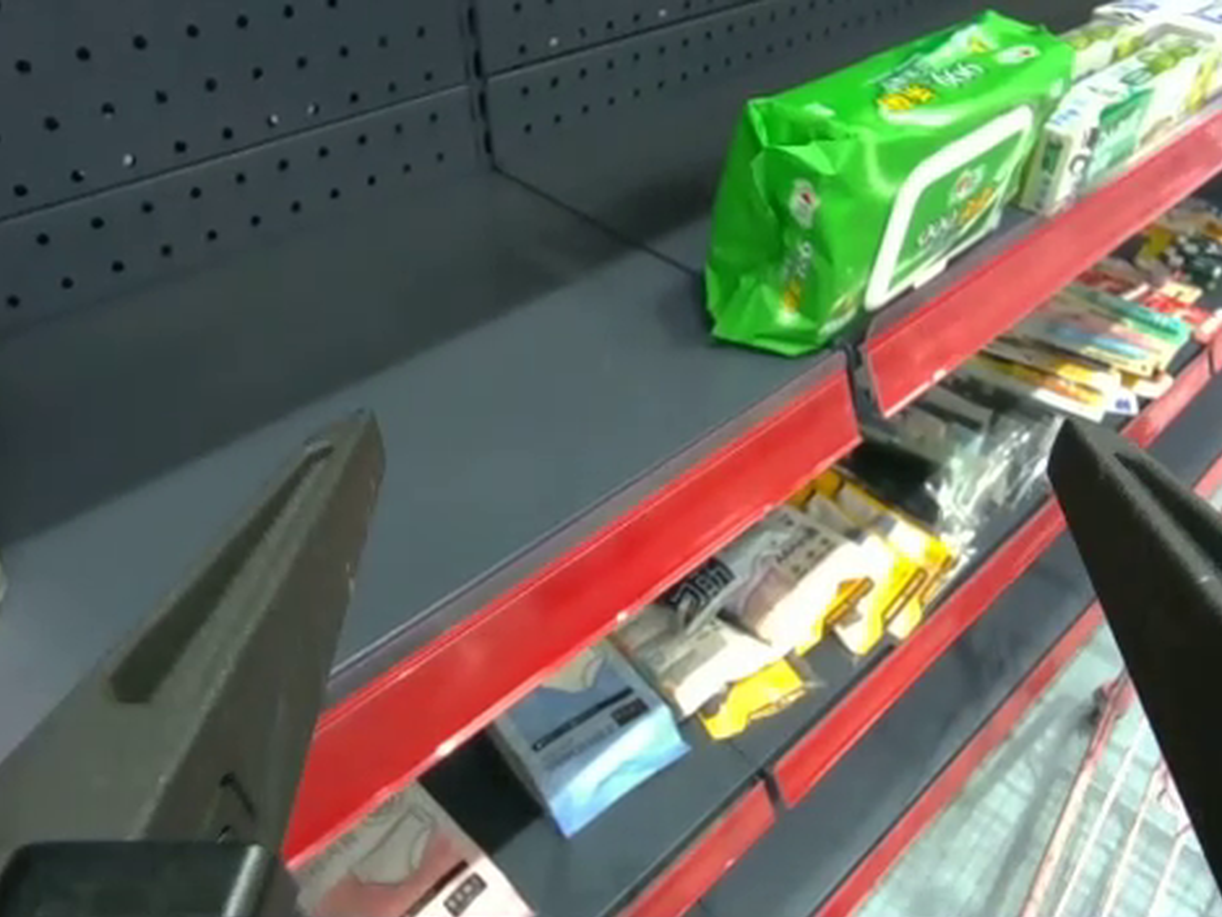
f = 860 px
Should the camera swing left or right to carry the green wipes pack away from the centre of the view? Left
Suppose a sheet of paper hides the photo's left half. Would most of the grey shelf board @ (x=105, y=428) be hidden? Yes
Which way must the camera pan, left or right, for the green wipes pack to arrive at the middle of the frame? Right
